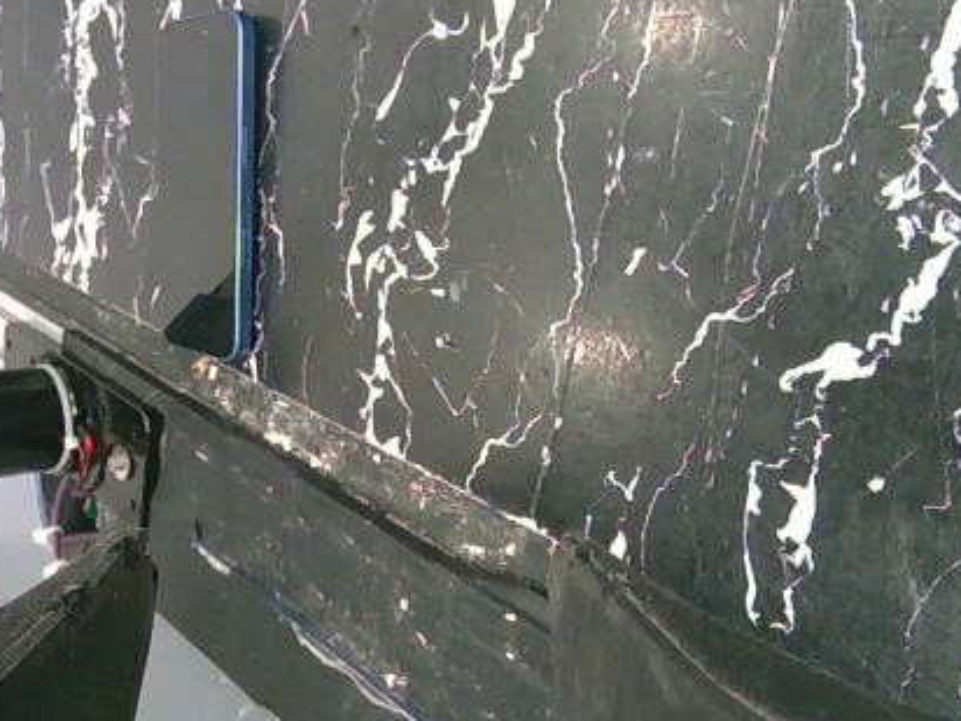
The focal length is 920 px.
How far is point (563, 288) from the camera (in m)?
0.277
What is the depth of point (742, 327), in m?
0.236
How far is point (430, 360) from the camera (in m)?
0.322
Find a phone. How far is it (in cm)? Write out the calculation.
Location: (199, 274)
Opposite edges: (199, 350), (205, 14)
Span in the image = √((205 - 199)² + (350 - 14)²) = 336 px
Physical span ≈ 14.4 cm
Distance from the camera = focal length × physical span / span in the image = 920 × 14.4 / 336 = 39.4 cm
